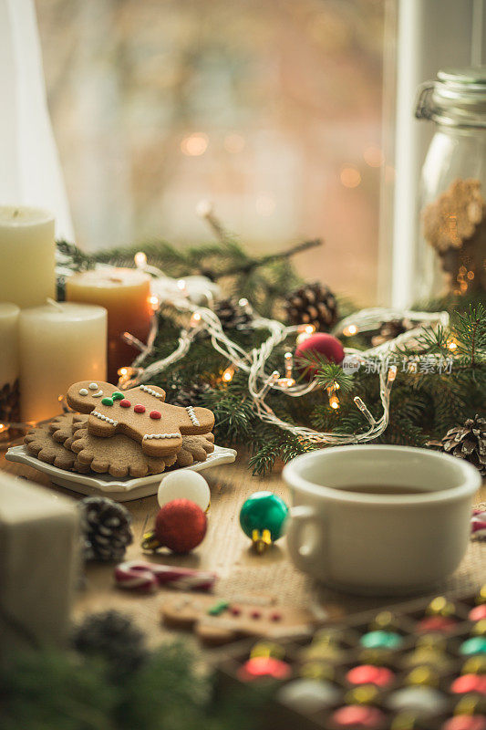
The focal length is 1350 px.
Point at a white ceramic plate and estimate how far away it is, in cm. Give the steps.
Position in the image: (113, 483)
Opposite edges: (5, 457), (232, 463)
Size in pixels = sqrt((232 - 5)^2 + (463 - 457)^2) = 227 px
Actual size: about 16.4 cm
Depth = focal length * actual size / size in pixels = 1350 * 16.4 / 227 = 97.5 cm
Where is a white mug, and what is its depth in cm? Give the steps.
Position in the image: (378, 518)
Opposite edges: (291, 516), (470, 516)
Size in pixels = 470 - 291 = 179 px
Actual size: about 11.2 cm
Depth = focal length * actual size / size in pixels = 1350 * 11.2 / 179 = 84.5 cm
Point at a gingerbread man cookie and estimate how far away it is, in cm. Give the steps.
Position in the image: (138, 415)
Opposite edges: (67, 397), (207, 432)
Size in pixels = sqrt((207 - 67)^2 + (432 - 397)^2) = 144 px
Actual size: about 10.8 cm
Depth = focal length * actual size / size in pixels = 1350 * 10.8 / 144 = 101.3 cm
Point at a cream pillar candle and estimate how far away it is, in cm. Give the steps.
Position in the image: (58, 354)
Opposite edges: (25, 420), (84, 304)
Size in pixels = sqrt((84 - 25)^2 + (420 - 304)^2) = 130 px
Actual size: about 10.8 cm
Depth = focal length * actual size / size in pixels = 1350 * 10.8 / 130 = 112.2 cm
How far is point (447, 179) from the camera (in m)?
1.289
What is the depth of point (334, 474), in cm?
90.0
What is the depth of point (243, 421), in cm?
108.9
